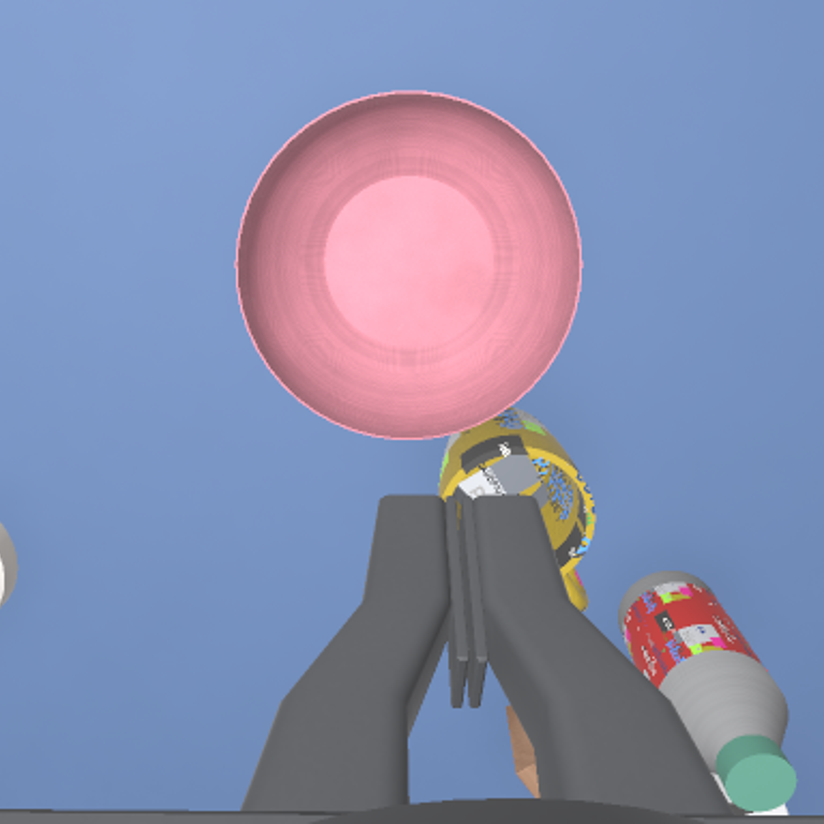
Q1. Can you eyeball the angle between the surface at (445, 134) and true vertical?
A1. 44 deg

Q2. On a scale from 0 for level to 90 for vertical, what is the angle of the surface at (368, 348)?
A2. 29 deg

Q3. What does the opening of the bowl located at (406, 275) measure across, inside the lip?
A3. 16.2 cm

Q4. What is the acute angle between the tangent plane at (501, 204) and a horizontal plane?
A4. 34 deg

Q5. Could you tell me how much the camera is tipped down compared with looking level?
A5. 74 deg

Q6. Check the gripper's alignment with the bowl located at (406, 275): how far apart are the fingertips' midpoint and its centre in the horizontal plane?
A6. 1.3 cm

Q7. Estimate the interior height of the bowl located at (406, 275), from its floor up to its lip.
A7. 5.4 cm

